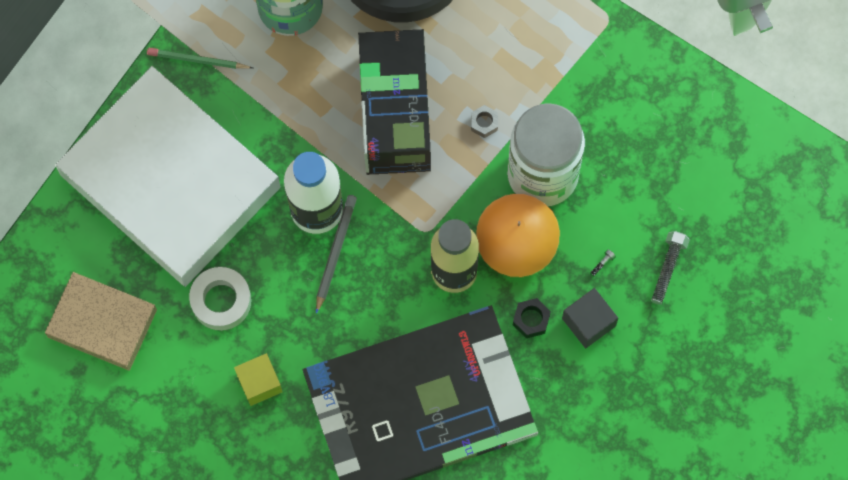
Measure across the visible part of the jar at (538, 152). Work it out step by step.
Real size ≈ 6.8 cm
Endpoints: (510, 147), (581, 160)
Size in the image = √((581 - 510)² + (160 - 147)²) = 72 px
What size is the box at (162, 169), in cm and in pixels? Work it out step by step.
Real size ≈ 17.1 cm
Endpoints: (102, 116), (234, 234)
Size in the image = √((234 - 102)² + (234 - 116)²) = 177 px
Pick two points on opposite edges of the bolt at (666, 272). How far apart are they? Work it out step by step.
Real size ≈ 7.1 cm
Endpoints: (656, 303), (679, 233)
Size in the image = √((679 - 656)² + (303 - 233)²) = 74 px
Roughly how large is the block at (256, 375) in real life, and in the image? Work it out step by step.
Real size ≈ 3.8 cm
Endpoints: (250, 360), (266, 398)
Size in the image = √((266 - 250)² + (398 - 360)²) = 41 px
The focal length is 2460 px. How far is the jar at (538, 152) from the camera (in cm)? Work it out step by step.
Depth = focal length × real size / size in the image = 2460 × 6.8 / 72 = 232.3 cm
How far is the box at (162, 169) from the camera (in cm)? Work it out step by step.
Depth = focal length × real size / size in the image = 2460 × 17.1 / 177 = 237.7 cm
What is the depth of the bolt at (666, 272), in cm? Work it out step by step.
Depth = focal length × real size / size in the image = 2460 × 7.1 / 74 = 236.0 cm
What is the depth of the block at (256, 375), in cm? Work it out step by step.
Depth = focal length × real size / size in the image = 2460 × 3.8 / 41 = 228.0 cm
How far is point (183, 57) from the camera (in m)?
2.401
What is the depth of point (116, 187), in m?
2.335
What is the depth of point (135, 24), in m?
3.196
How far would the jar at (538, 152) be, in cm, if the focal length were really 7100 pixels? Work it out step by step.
Depth = focal length × real size / size in the image = 7100 × 6.8 / 72 = 670.6 cm
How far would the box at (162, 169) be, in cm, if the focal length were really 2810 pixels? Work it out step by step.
Depth = focal length × real size / size in the image = 2810 × 17.1 / 177 = 271.5 cm
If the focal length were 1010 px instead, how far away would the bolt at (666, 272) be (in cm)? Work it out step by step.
Depth = focal length × real size / size in the image = 1010 × 7.1 / 74 = 96.9 cm
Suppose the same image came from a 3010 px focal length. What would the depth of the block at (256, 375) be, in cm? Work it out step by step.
Depth = focal length × real size / size in the image = 3010 × 3.8 / 41 = 279.0 cm
